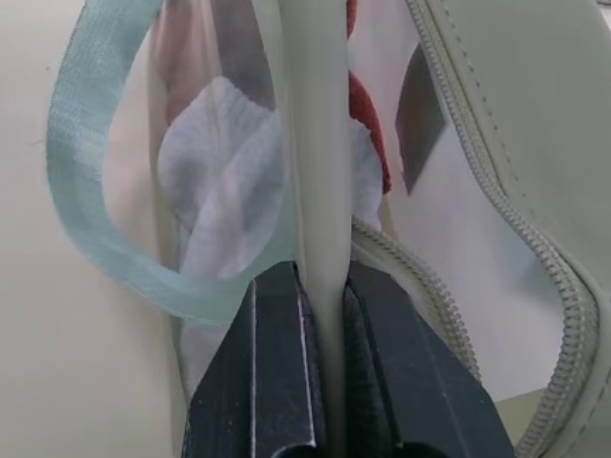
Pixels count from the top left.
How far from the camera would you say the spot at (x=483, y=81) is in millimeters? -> About 113 millimetres
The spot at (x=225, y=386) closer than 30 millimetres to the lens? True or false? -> False
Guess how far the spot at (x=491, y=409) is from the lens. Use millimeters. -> About 63 millimetres
